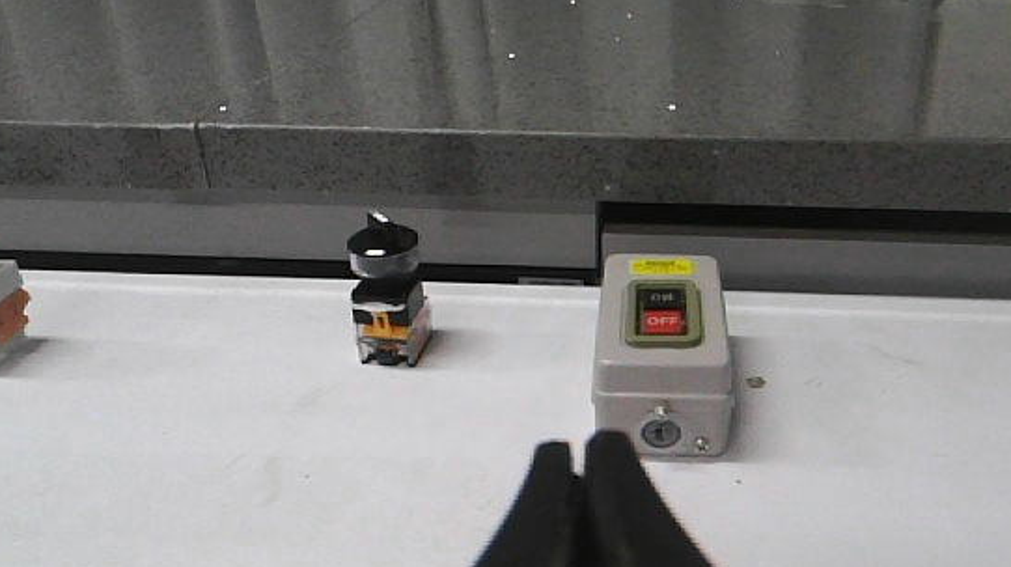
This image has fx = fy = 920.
Give your best guess for how wide the grey switch box is. (Unit: centimetres) 5.6
